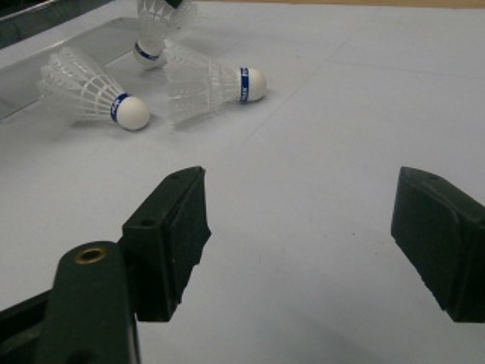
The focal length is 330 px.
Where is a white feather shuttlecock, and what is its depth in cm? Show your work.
Position in the image: (206, 85)
Edges: (166, 81), (262, 73)
Span in pixels = sqrt((262 - 166)^2 + (81 - 73)^2) = 96 px
True span ≈ 7.3 cm
Depth = focal length * true span / span in pixels = 330 * 7.3 / 96 = 25.1 cm
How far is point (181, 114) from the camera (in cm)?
24.4
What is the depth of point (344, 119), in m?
0.235
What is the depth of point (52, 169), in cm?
24.3
